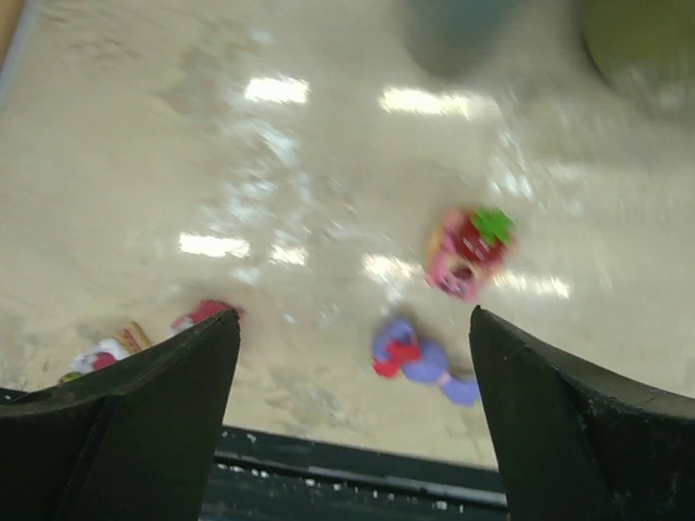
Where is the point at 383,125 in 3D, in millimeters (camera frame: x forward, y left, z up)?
(287, -19, 96)

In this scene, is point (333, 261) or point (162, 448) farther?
point (333, 261)

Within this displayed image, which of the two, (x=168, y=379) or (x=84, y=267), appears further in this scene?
(x=84, y=267)

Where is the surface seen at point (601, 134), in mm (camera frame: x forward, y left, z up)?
(270, -156, 85)

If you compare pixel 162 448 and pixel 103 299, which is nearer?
pixel 162 448

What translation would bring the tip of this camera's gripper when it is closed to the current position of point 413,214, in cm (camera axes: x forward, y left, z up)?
(15.1, -4.1, 5.5)

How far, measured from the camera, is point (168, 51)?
294 mm

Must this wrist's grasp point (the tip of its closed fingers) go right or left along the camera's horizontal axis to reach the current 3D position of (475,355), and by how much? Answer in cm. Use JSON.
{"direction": "right", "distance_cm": 4.1}

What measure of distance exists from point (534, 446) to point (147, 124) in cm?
32.3

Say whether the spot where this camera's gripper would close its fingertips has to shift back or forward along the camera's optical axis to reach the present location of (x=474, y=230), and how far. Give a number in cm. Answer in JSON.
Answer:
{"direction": "forward", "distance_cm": 9.8}

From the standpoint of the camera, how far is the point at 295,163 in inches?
11.91

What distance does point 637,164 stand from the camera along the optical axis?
272mm

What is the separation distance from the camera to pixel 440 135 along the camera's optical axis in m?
0.284

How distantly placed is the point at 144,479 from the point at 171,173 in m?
0.277

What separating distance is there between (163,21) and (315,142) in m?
0.133

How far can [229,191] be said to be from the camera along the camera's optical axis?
1.033 ft

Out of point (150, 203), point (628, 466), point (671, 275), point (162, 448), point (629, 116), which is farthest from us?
point (150, 203)

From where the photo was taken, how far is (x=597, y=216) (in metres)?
0.283

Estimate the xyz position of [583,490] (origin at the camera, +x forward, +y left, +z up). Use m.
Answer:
(0.075, -0.041, -0.040)

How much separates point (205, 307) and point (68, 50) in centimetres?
21.0

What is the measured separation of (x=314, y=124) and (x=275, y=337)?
0.542 feet

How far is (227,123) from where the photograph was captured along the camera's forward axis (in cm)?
30.2

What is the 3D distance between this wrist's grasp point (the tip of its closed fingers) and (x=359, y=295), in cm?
17.3

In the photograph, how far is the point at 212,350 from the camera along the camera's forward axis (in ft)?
0.399

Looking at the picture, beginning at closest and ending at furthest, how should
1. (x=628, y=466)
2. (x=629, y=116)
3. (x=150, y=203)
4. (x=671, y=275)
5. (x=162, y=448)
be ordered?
(x=628, y=466) < (x=162, y=448) < (x=629, y=116) < (x=671, y=275) < (x=150, y=203)

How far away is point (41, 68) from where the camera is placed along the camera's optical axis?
0.310 meters

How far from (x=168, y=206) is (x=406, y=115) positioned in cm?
18.9
